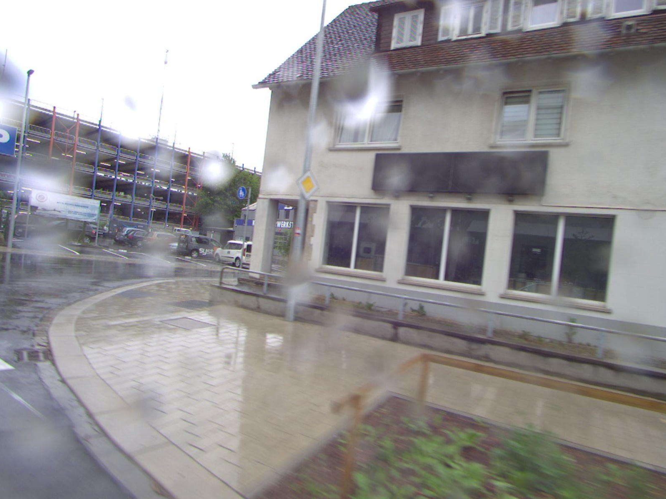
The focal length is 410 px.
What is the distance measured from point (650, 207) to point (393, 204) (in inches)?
232

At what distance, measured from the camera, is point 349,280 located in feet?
39.5

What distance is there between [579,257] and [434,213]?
3.63m

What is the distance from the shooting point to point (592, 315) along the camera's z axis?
8898mm

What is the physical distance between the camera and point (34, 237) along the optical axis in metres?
25.8

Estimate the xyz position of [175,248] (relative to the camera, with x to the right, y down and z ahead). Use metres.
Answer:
(-12.76, -0.11, 34.08)

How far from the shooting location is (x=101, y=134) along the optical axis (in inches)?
2357

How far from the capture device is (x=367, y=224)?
685 inches

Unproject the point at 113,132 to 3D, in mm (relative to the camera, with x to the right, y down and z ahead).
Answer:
(-30660, -15724, 59371)

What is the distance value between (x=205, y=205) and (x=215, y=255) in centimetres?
3634

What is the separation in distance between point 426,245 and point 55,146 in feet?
192

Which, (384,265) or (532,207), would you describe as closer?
(532,207)

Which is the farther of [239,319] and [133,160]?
[133,160]

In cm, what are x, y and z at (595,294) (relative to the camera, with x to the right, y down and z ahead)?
(597, 98, 903)

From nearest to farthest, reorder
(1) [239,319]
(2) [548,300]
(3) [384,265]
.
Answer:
1. (1) [239,319]
2. (2) [548,300]
3. (3) [384,265]

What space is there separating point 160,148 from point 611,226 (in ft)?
216

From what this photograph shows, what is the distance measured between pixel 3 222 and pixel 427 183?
2207 centimetres

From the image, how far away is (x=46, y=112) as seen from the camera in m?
53.8

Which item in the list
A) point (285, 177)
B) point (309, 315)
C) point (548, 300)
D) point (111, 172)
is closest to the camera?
point (309, 315)

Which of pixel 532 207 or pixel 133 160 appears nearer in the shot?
pixel 532 207

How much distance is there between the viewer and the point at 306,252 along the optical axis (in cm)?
1280

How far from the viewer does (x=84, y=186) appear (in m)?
68.0

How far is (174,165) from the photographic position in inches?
2598
